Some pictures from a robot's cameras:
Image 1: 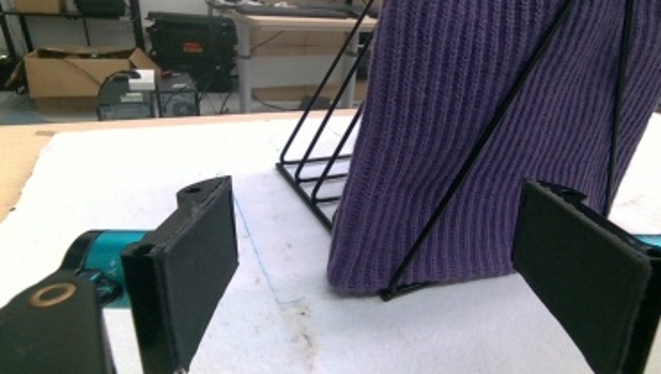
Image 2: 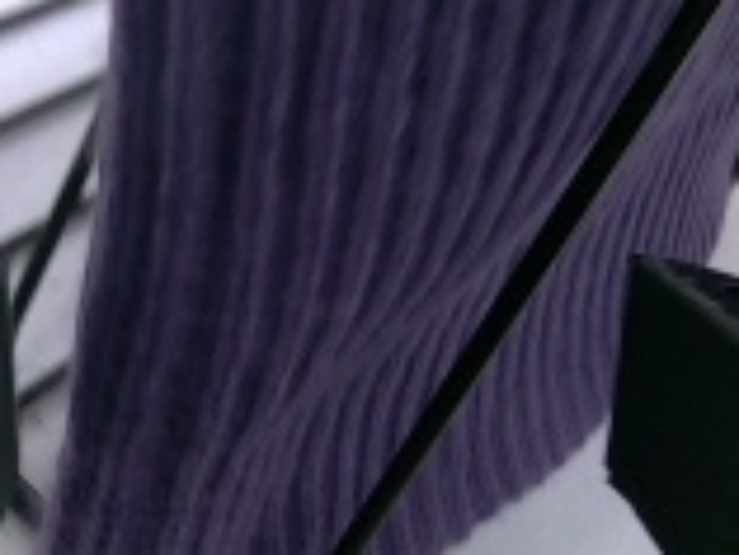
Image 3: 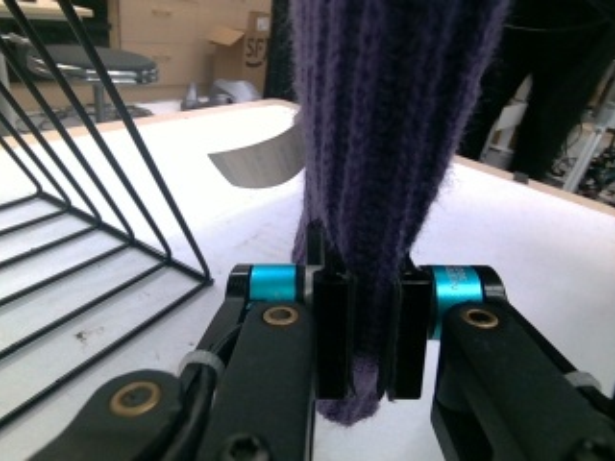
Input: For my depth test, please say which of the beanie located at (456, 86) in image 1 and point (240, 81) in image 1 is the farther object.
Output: point (240, 81) in image 1
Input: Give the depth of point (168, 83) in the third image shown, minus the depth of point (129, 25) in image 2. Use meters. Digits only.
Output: 2.902
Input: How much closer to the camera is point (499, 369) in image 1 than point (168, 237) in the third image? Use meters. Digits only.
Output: 0.122
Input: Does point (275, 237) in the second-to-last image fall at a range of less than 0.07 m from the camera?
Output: No.
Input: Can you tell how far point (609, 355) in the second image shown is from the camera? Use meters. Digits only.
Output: 0.191
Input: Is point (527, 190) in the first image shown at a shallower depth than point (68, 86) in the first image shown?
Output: Yes.
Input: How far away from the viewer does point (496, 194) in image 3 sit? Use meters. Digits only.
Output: 0.476
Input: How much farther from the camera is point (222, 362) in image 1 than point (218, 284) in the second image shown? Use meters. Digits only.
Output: 0.071
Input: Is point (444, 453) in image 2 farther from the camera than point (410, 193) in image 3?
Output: Yes.
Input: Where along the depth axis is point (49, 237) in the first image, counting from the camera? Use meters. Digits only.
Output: 0.225
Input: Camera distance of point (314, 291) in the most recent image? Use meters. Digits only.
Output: 0.082
